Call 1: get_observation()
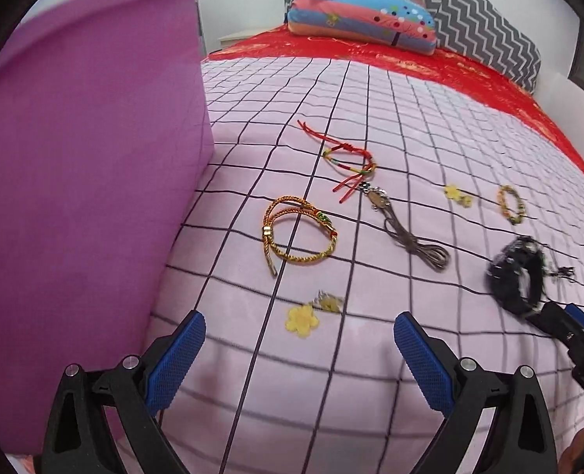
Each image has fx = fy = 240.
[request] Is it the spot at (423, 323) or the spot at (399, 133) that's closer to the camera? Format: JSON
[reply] {"answer": "spot at (423, 323)"}
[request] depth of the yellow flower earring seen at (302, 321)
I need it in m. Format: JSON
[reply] {"answer_m": 0.144}
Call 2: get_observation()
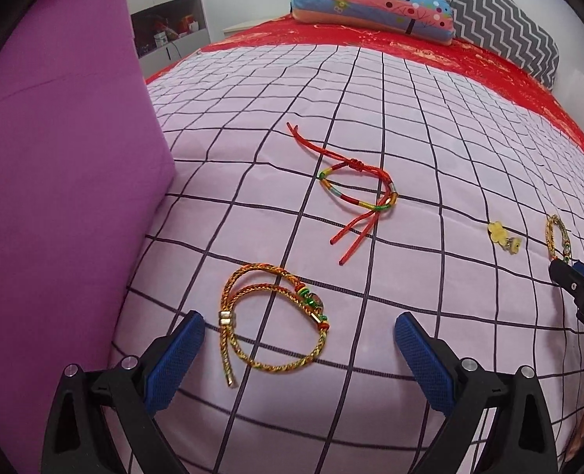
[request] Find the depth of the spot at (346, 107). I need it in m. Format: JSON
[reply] {"answer_m": 0.216}
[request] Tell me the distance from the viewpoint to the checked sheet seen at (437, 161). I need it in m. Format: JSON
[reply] {"answer_m": 0.170}
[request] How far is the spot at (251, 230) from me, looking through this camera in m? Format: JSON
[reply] {"answer_m": 0.142}
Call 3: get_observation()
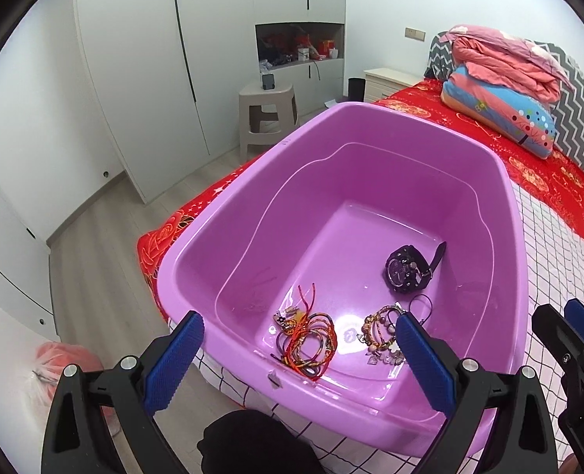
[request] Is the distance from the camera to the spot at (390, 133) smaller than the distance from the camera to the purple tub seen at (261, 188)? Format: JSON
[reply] {"answer": false}
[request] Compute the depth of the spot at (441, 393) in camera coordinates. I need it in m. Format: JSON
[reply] {"answer_m": 0.057}
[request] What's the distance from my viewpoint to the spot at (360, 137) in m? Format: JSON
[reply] {"answer_m": 0.334}
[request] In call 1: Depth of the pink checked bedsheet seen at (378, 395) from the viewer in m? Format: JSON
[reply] {"answer_m": 0.116}
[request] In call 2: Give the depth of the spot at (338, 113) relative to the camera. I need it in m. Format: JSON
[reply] {"answer_m": 0.209}
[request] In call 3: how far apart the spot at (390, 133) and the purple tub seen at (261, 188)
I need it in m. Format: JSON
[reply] {"answer_m": 0.223}
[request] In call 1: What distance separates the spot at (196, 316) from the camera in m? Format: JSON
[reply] {"answer_m": 0.103}
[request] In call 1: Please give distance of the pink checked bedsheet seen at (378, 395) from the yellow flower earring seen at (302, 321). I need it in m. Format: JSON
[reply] {"answer_m": 0.069}
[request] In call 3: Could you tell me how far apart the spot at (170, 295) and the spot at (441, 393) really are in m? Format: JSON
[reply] {"answer_m": 0.150}
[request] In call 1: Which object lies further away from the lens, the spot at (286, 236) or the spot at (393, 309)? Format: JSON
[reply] {"answer": "spot at (286, 236)"}
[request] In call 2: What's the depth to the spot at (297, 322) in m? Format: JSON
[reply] {"answer_m": 0.113}
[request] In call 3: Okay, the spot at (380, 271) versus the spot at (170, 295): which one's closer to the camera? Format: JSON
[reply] {"answer": "spot at (170, 295)"}
